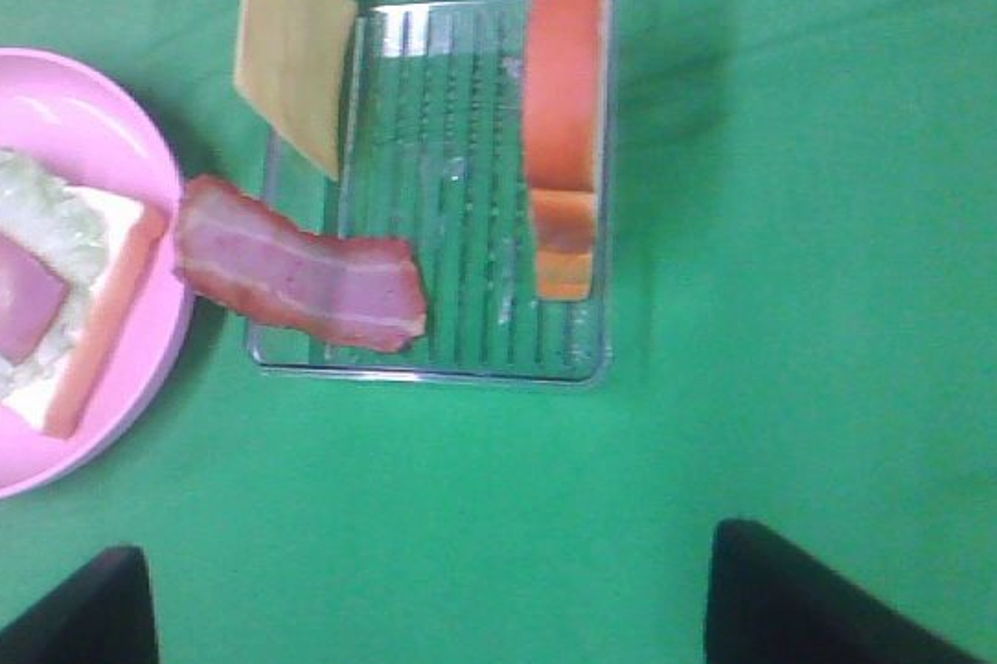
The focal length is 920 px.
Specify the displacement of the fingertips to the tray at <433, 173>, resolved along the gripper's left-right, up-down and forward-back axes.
right by 14 mm; up by 7 mm; forward by 292 mm
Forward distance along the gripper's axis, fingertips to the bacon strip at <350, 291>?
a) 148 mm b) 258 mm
b)
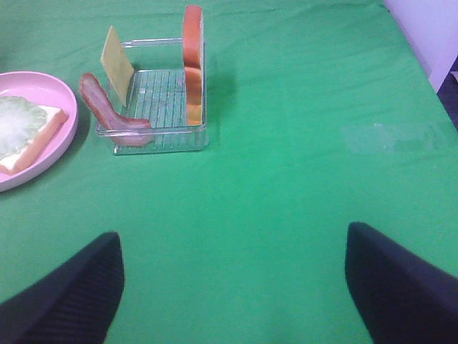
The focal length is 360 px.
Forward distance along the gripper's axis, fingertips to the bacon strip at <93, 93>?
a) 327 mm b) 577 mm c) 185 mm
a)
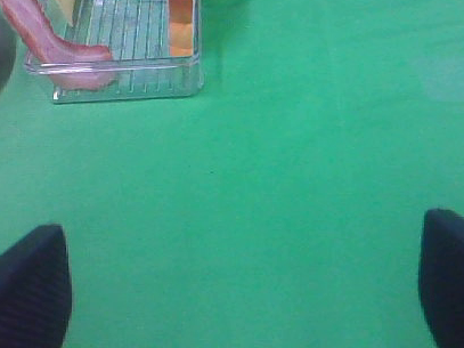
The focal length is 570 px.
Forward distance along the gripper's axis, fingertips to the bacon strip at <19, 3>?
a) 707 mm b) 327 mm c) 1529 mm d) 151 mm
b)
